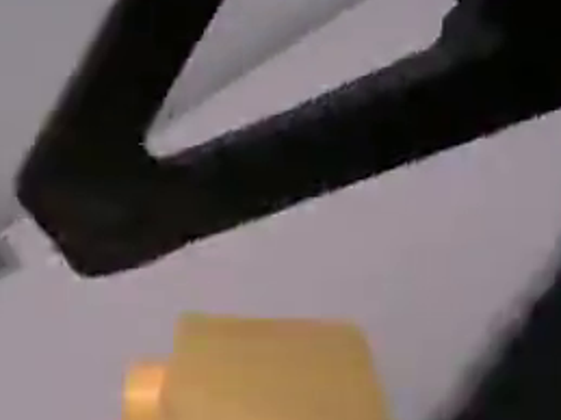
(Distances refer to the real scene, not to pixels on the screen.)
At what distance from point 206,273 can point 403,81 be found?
336 millimetres

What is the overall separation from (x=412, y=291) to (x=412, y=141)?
0.310 metres

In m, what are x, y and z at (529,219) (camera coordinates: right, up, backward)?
(0.125, -0.005, -0.435)

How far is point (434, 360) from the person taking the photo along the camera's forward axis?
37.8 cm

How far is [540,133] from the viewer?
19.02 inches

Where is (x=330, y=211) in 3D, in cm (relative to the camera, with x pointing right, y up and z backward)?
(2.6, -0.1, -45.6)

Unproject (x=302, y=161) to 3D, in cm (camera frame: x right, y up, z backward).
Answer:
(0.2, 0.6, -10.2)

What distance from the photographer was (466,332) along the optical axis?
388 mm

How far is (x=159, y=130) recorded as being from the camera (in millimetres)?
531

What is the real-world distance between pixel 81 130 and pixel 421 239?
355 millimetres

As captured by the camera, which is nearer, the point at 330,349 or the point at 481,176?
the point at 330,349

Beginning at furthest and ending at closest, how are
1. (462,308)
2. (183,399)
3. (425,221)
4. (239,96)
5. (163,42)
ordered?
(239,96)
(425,221)
(462,308)
(163,42)
(183,399)

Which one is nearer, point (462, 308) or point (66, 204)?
point (66, 204)

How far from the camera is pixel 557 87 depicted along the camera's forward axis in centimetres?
11.0

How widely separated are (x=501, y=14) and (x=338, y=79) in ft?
1.451

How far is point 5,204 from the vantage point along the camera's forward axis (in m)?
0.494

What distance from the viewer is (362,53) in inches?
22.08

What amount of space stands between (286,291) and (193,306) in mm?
47

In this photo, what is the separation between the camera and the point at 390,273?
1.374ft

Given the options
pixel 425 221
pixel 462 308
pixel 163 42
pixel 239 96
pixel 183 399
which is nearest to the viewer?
pixel 183 399

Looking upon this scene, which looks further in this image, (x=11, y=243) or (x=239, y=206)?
(x=11, y=243)

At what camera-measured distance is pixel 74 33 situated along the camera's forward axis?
0.479 metres

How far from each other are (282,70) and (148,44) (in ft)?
1.548
